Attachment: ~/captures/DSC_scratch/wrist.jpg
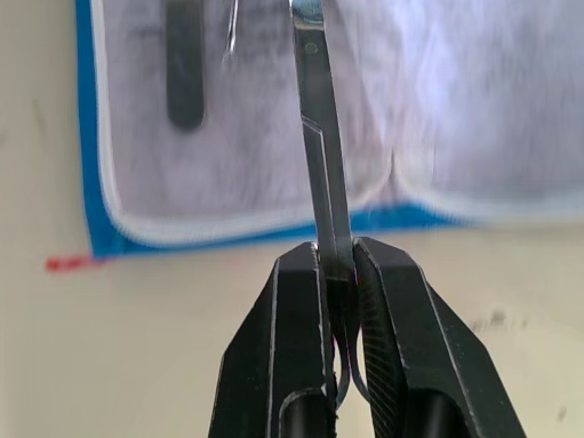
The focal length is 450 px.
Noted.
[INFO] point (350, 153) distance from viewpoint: 13.5 centimetres
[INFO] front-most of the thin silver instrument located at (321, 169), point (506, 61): the thin silver instrument located at (321, 169)
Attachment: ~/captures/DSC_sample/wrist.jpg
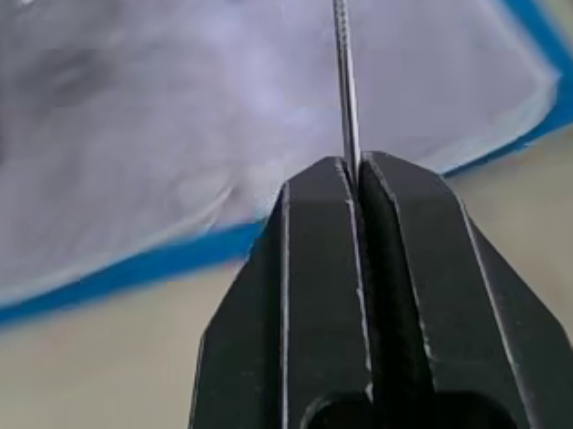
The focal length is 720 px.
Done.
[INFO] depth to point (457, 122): 18.7 centimetres
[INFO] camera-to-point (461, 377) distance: 5.9 centimetres
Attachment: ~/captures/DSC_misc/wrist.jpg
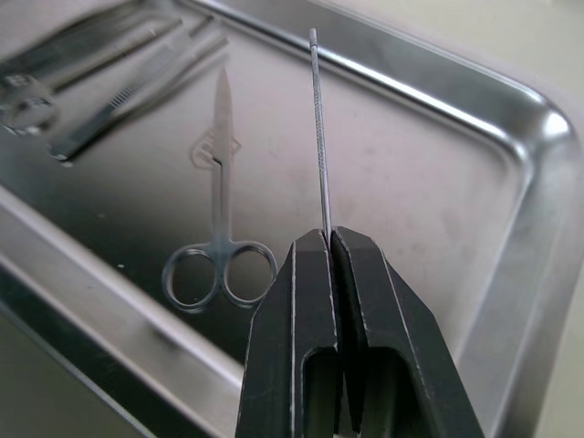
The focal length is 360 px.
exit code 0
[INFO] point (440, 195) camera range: 15.1 centimetres
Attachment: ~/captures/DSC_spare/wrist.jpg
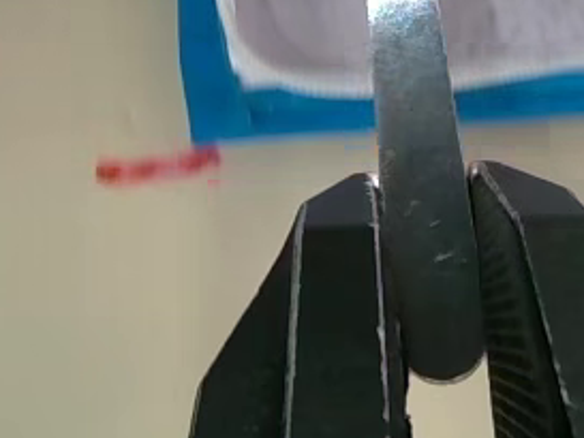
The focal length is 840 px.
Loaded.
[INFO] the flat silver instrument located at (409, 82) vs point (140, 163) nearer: the flat silver instrument located at (409, 82)
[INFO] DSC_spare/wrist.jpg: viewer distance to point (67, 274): 14.4 centimetres
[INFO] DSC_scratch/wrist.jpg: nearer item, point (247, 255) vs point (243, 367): point (243, 367)
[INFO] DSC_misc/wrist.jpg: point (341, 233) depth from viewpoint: 8.6 centimetres
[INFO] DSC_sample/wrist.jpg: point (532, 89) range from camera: 19.3 centimetres
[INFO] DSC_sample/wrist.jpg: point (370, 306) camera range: 6.6 centimetres
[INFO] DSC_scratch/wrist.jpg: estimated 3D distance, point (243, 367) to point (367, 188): 8.5 centimetres
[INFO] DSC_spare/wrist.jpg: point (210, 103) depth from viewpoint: 14.5 centimetres
